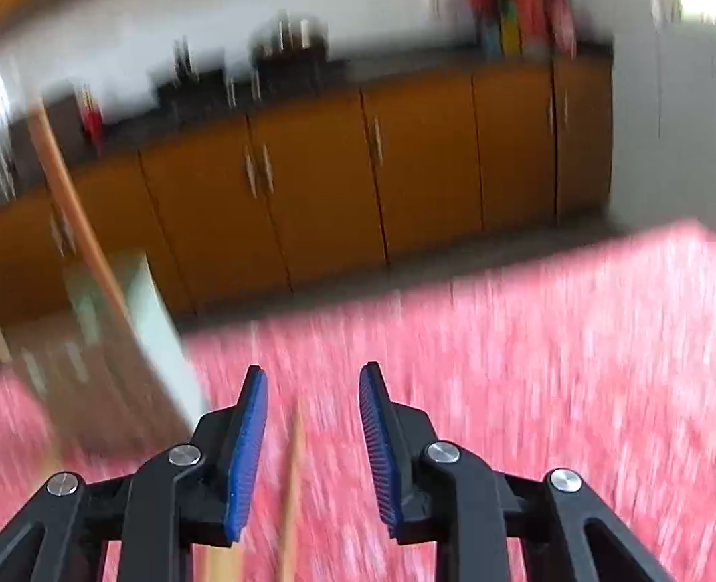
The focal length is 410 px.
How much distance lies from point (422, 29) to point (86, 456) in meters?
1.945

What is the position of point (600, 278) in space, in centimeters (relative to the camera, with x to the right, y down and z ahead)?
(26.9, -1.1, 39.5)

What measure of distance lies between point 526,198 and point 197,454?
1.663m

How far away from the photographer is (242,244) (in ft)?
4.445

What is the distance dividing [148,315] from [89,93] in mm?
1735

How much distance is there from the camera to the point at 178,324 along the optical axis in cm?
146.1

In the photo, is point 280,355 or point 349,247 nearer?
point 280,355

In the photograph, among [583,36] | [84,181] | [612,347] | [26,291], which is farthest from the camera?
[583,36]

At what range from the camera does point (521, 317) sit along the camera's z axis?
36.8cm

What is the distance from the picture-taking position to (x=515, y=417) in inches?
10.88

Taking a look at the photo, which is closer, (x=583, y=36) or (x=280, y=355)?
(x=280, y=355)

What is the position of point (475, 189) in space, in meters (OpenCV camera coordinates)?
(0.444, -0.370, 1.453)

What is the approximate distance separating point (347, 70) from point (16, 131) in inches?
59.63

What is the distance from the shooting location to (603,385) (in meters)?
0.280

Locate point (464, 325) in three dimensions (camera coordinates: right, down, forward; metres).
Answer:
(0.099, 0.032, 0.371)

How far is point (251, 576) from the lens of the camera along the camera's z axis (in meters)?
0.198

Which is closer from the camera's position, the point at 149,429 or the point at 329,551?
the point at 329,551

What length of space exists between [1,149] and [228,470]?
6.845 feet

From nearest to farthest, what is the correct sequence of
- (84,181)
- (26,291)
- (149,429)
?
(149,429)
(84,181)
(26,291)

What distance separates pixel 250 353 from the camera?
376 mm

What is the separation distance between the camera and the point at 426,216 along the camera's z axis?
57.77 inches

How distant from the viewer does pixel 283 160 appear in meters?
1.235

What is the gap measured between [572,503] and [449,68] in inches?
54.92
